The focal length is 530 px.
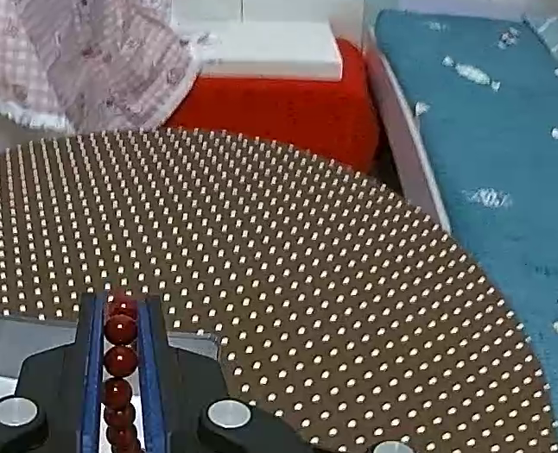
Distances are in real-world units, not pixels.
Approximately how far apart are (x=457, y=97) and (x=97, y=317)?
1.18m

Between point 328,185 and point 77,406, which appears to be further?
point 328,185

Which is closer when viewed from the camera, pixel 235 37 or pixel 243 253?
pixel 243 253

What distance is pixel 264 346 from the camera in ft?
1.06

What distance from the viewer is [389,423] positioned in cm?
28.8

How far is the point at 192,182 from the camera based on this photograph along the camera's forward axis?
0.44m

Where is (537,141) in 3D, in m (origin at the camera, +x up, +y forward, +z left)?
(0.160, 1.044, -0.569)

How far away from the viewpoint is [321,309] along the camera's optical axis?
0.35 meters

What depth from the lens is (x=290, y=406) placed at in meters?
0.29

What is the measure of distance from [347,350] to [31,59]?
0.76m

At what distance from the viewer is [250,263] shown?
37.3cm

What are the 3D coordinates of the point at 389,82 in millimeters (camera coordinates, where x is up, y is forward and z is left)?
(340, 1266, -285)

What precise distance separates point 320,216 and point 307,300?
0.09 meters

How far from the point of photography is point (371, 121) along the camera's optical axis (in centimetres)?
138.2

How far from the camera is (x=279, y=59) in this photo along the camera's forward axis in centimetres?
132.7

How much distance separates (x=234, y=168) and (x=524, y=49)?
127.6cm

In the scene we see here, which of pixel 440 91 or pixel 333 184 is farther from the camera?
pixel 440 91

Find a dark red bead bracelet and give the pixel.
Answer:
[118,365]
